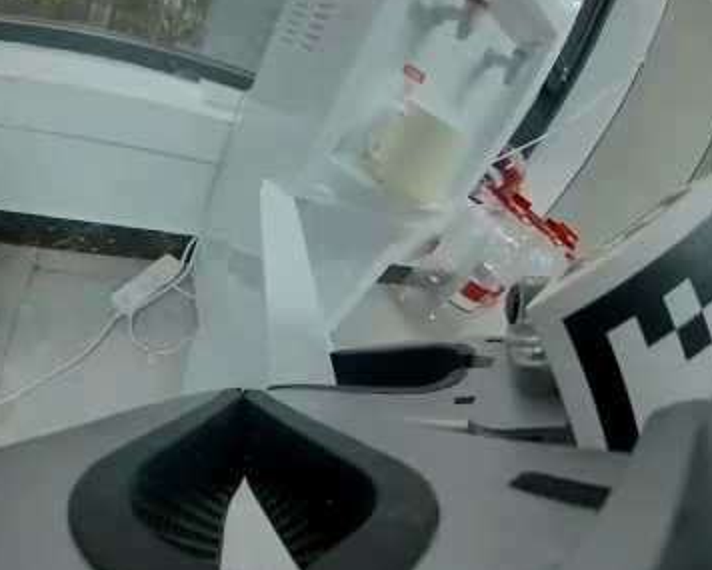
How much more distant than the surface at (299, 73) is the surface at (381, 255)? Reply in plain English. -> 10.2 inches.
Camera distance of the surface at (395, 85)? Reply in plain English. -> Looks like 12.3 inches.
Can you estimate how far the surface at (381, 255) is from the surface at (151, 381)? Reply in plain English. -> roughly 18.8 inches
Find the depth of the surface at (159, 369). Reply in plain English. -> Roughly 18.4 inches.
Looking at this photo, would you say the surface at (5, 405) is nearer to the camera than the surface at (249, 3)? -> Yes
